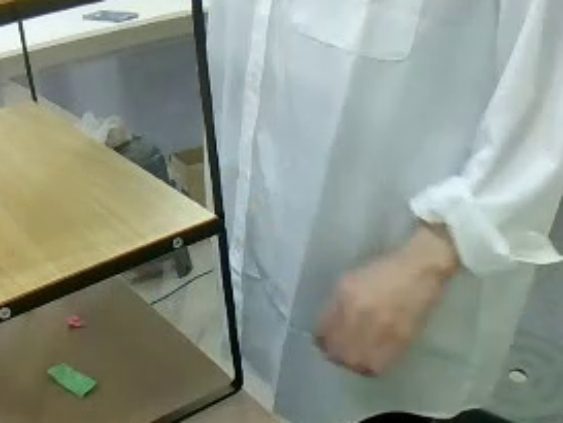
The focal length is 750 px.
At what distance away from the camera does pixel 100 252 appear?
49.6 centimetres

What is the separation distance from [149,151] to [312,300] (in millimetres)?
1756

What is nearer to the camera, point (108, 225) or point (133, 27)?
point (108, 225)

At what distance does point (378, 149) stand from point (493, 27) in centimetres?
14.3

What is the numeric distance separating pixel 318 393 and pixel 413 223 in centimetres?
21.9

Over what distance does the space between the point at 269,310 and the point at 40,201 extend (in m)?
0.291

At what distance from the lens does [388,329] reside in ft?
1.970

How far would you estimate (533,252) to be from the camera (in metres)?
0.584

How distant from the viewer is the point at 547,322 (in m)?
2.070

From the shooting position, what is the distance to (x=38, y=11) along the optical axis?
0.402 metres

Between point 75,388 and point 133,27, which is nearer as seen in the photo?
point 75,388

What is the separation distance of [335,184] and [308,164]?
33 mm

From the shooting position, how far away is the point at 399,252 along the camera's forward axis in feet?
2.038

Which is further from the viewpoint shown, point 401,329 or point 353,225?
point 353,225

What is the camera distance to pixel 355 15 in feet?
1.975

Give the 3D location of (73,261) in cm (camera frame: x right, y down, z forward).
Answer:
(-14.0, 3.2, 48.6)

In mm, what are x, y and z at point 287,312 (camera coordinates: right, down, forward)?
(6, 101, 736)

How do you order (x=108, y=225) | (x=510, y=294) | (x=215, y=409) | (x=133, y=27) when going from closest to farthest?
(x=108, y=225) < (x=215, y=409) < (x=510, y=294) < (x=133, y=27)

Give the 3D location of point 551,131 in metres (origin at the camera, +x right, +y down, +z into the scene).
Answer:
(0.208, -0.065, 0.547)

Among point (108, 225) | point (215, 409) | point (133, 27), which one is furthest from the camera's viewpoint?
point (133, 27)

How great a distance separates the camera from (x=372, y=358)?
61.0 centimetres

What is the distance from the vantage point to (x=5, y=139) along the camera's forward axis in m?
0.713

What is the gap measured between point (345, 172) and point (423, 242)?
0.098 m
